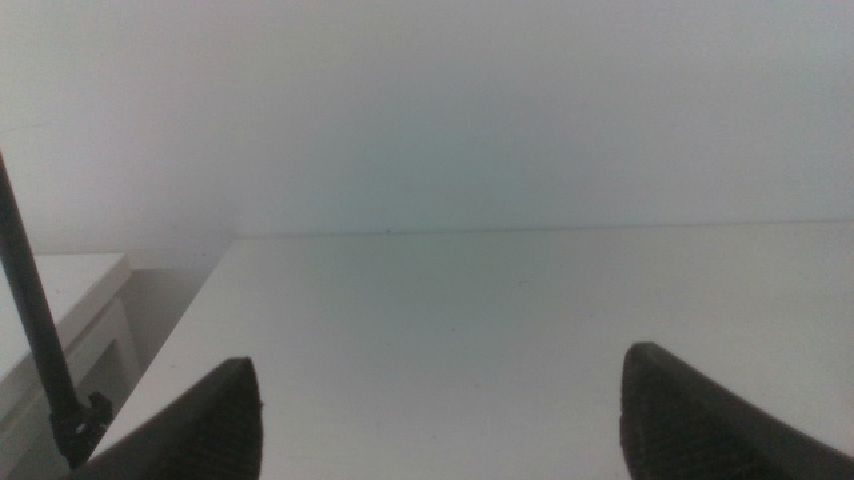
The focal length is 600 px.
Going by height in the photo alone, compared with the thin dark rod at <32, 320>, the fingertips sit lower.
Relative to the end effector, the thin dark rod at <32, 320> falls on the left.
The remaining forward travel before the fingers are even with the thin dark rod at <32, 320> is 11.3 inches.
